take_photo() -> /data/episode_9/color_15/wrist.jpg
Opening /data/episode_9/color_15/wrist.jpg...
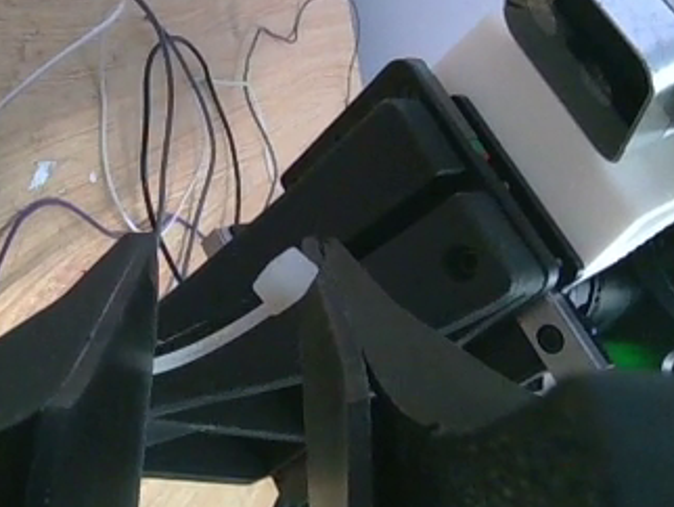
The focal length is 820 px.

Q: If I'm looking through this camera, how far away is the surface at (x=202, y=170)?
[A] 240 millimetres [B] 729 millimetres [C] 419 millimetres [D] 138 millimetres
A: C
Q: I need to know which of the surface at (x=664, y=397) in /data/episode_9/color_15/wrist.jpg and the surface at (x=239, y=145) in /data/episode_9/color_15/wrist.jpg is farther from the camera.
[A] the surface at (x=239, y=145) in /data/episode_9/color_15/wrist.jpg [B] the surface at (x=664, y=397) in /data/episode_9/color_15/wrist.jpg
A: A
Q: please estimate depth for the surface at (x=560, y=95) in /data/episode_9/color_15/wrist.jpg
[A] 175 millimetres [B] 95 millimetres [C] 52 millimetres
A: A
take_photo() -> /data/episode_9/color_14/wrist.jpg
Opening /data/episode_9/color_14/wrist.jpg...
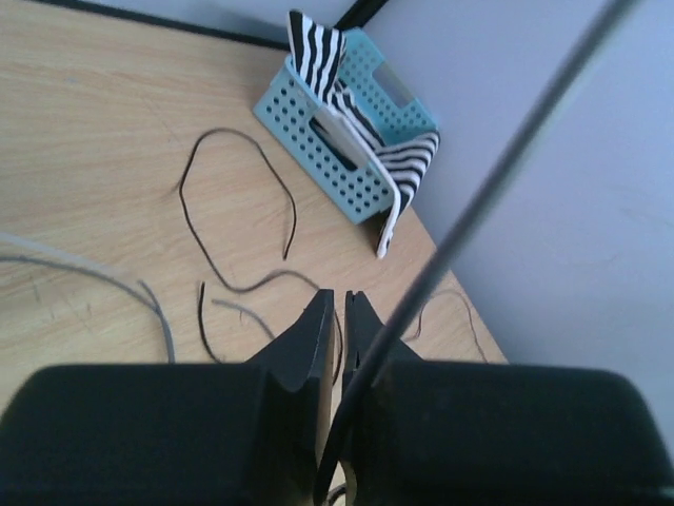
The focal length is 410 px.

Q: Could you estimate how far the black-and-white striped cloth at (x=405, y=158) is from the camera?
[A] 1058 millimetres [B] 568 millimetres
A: B
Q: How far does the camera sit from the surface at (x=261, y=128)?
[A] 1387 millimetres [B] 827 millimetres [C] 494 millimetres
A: C
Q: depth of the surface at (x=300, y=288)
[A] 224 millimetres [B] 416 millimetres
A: B
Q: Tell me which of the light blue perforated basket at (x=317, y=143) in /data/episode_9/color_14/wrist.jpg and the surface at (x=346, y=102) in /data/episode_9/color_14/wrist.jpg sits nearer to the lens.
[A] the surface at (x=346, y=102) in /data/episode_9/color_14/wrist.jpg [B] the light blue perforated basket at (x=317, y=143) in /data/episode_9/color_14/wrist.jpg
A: B
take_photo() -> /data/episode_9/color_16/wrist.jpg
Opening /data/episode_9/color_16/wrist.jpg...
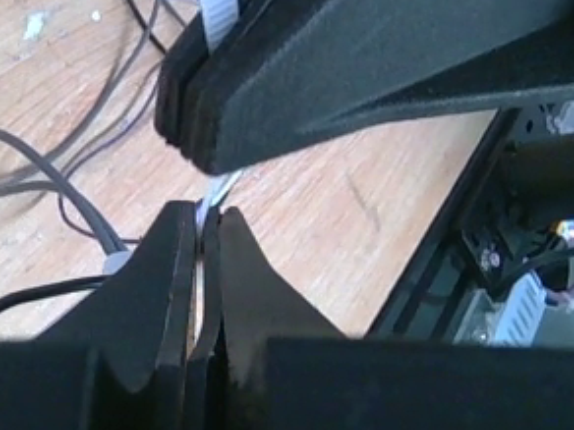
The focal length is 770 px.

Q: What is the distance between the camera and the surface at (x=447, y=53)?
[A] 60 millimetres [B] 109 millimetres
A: B
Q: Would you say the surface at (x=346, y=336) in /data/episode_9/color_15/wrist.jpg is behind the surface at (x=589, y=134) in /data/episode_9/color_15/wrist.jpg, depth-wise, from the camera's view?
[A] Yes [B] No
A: B
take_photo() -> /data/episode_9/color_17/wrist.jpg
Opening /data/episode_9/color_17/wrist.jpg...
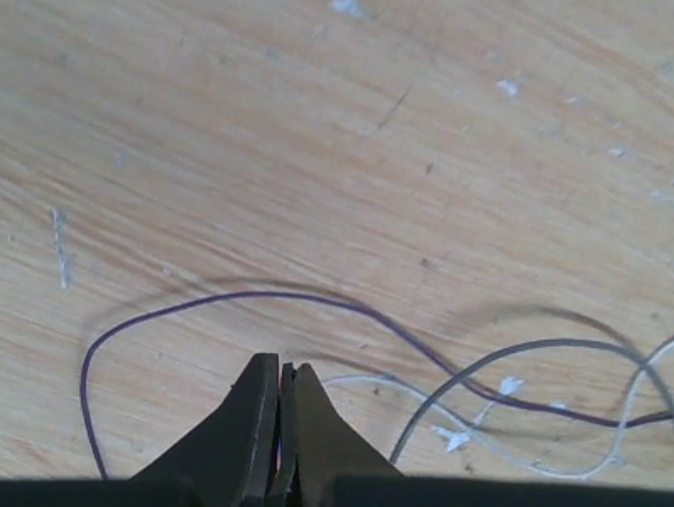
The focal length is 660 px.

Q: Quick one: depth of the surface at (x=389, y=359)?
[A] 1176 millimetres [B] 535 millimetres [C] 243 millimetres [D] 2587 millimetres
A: C
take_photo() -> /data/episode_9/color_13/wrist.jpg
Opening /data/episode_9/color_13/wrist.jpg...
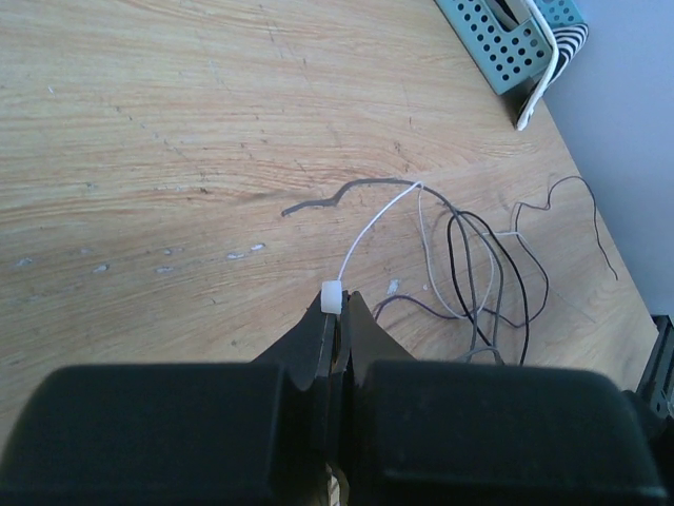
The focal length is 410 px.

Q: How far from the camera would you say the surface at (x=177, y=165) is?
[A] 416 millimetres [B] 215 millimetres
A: B
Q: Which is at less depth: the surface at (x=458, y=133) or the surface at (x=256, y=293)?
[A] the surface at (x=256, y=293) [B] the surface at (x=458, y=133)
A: A
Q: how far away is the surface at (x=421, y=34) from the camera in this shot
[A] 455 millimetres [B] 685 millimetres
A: A
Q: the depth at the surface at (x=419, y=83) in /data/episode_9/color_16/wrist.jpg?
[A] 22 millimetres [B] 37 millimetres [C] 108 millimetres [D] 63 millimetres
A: C
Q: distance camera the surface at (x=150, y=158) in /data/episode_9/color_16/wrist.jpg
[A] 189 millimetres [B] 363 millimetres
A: B
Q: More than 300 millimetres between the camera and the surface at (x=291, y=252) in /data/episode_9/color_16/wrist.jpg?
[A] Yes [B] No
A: A
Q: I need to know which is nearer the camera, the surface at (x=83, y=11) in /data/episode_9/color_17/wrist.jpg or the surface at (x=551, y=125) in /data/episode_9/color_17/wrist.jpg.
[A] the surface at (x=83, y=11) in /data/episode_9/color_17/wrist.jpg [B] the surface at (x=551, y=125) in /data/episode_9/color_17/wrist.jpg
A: A
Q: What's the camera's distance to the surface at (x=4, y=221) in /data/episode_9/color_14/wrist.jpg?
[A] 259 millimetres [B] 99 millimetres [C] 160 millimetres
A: A
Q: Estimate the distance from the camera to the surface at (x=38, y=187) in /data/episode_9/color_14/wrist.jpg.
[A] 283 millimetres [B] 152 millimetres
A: A
